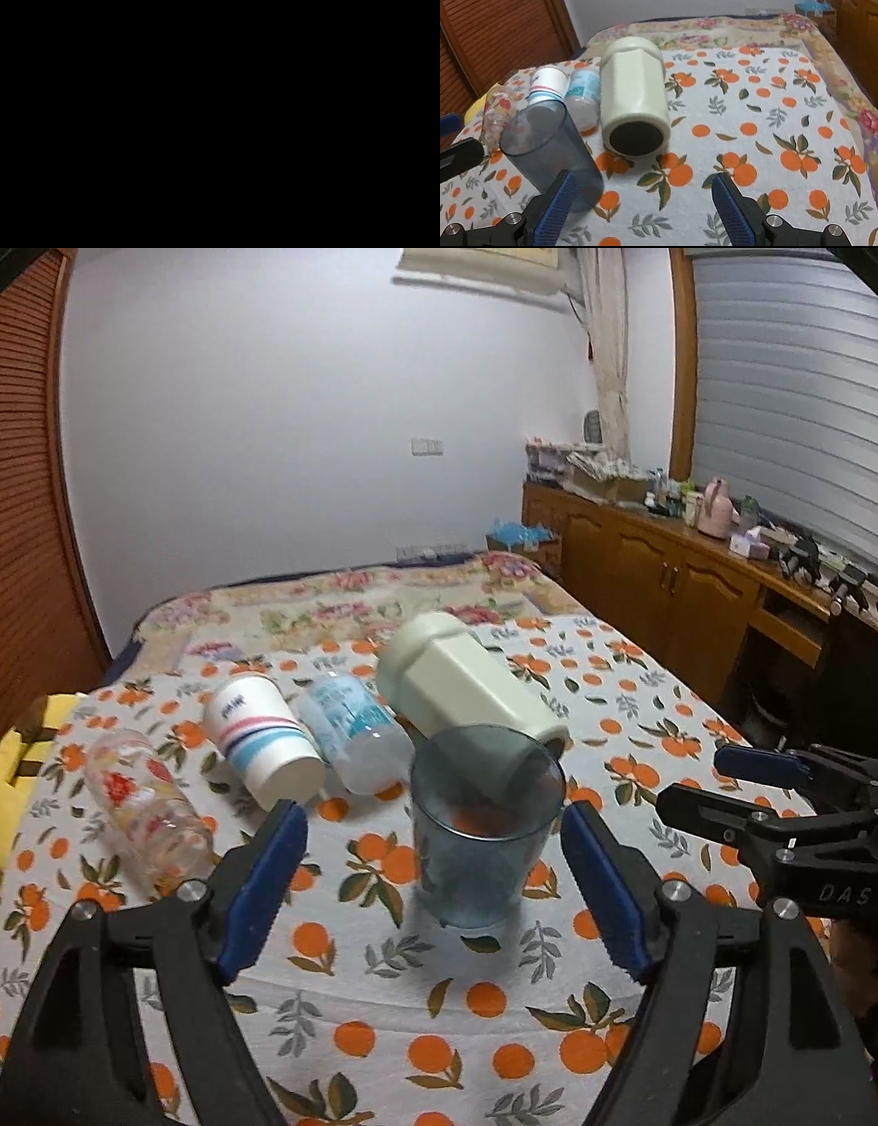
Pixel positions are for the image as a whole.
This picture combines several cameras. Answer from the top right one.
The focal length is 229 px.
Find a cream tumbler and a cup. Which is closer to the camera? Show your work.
Cream tumbler: at (634, 105), depth ≈ 21.3 cm
Cup: at (553, 149), depth ≈ 15.9 cm
Depths: 15.9 < 21.3
Closer to the camera: cup
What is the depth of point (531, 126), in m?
0.186
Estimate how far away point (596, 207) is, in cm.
21.3
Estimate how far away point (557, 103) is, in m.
0.187
